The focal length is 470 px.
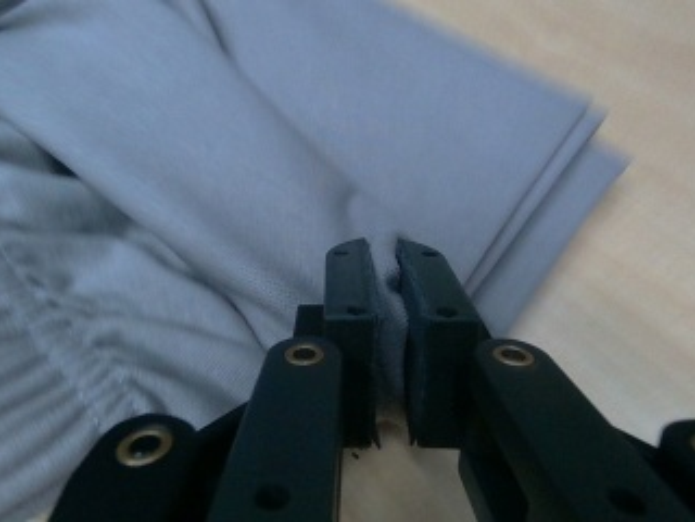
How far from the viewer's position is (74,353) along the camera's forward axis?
0.345 feet

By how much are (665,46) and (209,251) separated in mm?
178

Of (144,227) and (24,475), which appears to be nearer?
(24,475)

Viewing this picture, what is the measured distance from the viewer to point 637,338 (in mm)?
124

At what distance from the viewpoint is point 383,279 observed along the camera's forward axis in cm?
10.6

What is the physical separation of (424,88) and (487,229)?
0.059 metres

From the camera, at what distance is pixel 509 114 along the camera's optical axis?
0.450 feet

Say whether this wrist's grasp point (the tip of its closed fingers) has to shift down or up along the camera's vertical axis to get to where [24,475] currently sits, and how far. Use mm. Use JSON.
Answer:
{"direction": "down", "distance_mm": 37}

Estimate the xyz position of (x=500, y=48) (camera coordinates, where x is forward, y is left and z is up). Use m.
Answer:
(0.177, -0.057, 0.079)

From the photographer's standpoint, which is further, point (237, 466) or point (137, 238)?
point (137, 238)

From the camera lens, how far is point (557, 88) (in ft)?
0.466

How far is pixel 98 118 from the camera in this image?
0.135 m

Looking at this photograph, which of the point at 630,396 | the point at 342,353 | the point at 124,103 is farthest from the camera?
the point at 124,103

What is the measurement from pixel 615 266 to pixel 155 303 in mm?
123

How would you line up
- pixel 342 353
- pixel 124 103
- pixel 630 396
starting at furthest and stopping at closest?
pixel 124 103 → pixel 630 396 → pixel 342 353

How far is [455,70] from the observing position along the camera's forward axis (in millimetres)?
153

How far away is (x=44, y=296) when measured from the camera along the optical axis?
116 mm

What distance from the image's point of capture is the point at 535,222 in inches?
4.69

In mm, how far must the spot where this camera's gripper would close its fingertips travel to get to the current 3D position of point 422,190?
33

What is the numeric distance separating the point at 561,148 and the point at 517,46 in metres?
0.071

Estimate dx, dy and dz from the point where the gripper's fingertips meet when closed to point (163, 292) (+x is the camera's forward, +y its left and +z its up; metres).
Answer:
(0.000, 0.050, -0.001)

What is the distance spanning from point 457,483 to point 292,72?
134mm

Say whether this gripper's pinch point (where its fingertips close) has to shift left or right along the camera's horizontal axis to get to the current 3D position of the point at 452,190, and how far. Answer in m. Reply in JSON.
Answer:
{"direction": "right", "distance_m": 0.022}

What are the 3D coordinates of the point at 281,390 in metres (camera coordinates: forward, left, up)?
(0.063, 0.009, -0.017)

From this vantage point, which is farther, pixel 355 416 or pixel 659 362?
pixel 659 362

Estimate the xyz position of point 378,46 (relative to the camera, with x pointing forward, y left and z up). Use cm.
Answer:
(16.3, -1.1, 7.4)

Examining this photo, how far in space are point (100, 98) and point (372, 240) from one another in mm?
93
